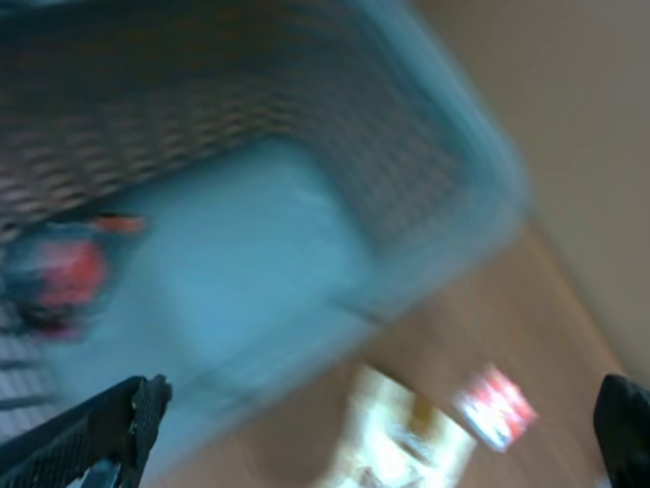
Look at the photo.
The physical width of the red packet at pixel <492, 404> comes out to 95 millimetres.
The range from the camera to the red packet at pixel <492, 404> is 579 millimetres.
